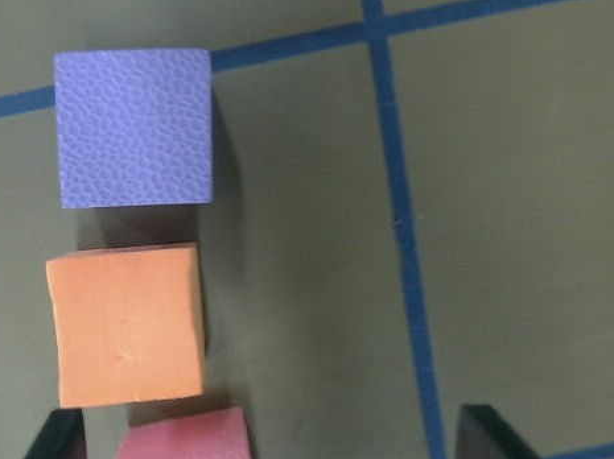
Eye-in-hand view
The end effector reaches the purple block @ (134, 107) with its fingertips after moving 0.049 metres left, 0.083 metres up and 0.097 metres forward.
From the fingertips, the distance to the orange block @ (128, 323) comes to 0.102 metres.
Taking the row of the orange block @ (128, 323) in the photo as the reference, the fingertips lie below it.
